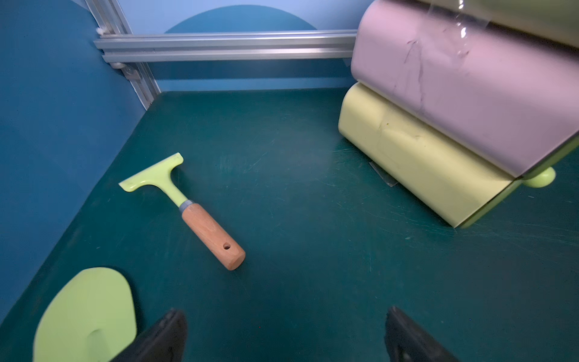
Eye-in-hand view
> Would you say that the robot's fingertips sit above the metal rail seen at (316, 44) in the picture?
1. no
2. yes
1. no
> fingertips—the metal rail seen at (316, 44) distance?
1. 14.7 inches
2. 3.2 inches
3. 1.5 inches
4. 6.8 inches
1. 14.7 inches
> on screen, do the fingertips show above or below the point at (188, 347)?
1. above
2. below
1. above
